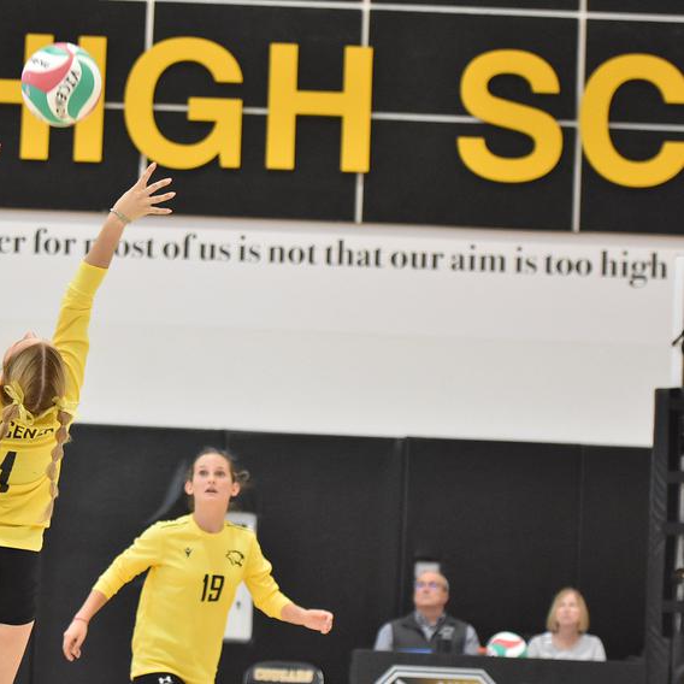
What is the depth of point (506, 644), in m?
16.891
